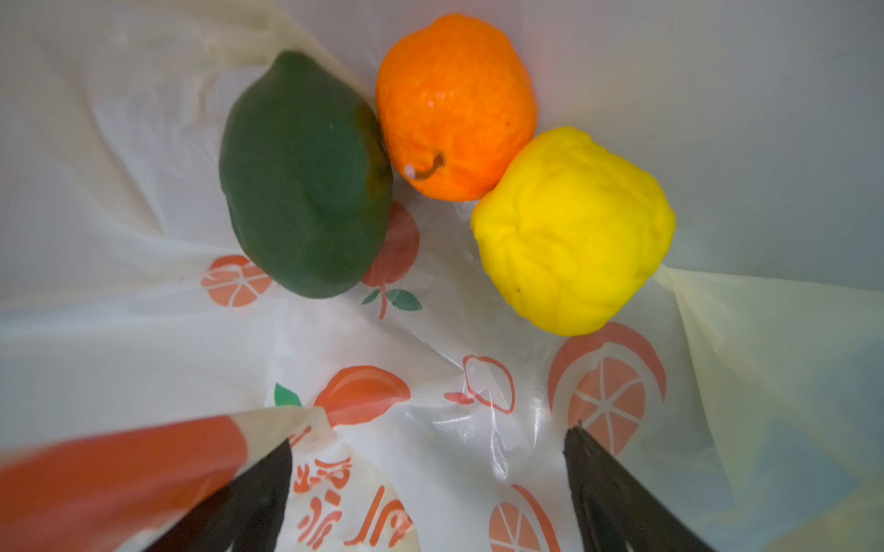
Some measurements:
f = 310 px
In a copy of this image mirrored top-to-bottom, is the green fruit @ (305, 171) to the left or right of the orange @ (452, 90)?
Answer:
left
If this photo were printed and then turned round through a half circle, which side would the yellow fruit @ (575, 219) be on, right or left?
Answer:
left
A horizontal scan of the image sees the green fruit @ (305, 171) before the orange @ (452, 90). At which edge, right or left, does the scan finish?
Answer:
right
